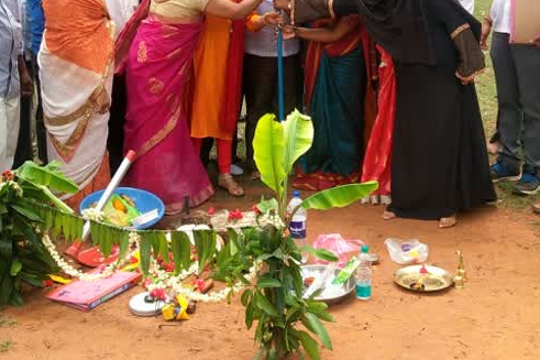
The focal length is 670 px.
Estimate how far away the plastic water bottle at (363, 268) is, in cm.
383.4
